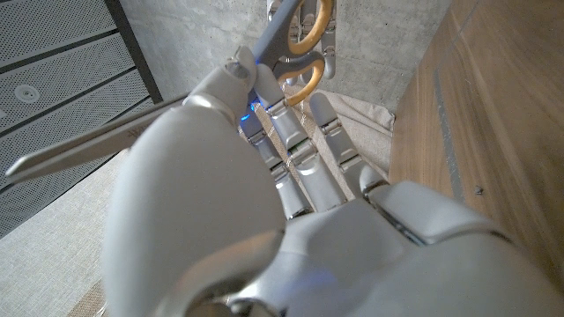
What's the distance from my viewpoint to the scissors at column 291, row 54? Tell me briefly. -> 139mm.
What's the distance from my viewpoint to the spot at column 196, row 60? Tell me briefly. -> 1129mm.
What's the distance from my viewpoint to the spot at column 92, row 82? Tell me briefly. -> 1092mm.
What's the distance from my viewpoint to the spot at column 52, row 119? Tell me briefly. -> 990mm.
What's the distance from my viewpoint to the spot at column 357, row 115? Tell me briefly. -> 825mm.
